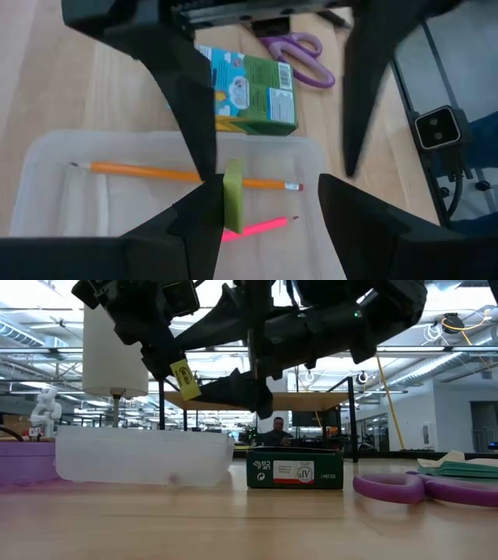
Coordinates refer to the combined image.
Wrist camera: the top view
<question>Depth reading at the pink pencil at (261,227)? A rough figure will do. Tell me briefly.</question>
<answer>Maybe 210 millimeters.</answer>
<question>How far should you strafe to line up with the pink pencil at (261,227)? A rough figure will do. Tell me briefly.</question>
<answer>Just about 2 millimeters to the left.</answer>
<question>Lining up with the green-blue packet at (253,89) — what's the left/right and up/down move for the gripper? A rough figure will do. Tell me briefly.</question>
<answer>Approximately 8 millimeters to the left and 22 millimeters up.</answer>
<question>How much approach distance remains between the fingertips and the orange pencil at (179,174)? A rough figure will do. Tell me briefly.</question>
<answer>About 87 millimeters.</answer>
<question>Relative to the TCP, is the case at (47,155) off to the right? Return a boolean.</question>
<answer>false</answer>
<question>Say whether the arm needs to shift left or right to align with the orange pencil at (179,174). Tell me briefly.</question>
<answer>Left for the orange pencil at (179,174).</answer>
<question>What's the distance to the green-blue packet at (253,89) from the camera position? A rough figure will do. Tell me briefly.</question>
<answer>Estimated at 231 millimeters.</answer>
